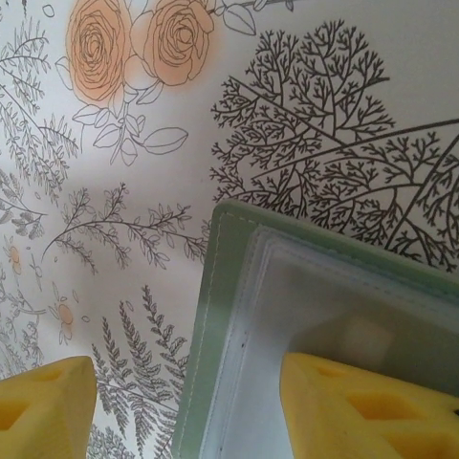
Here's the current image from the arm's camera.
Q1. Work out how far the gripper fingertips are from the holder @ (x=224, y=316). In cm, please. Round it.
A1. 2 cm.

